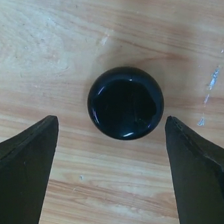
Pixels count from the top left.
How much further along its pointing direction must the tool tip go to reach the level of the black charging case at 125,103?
~16 mm

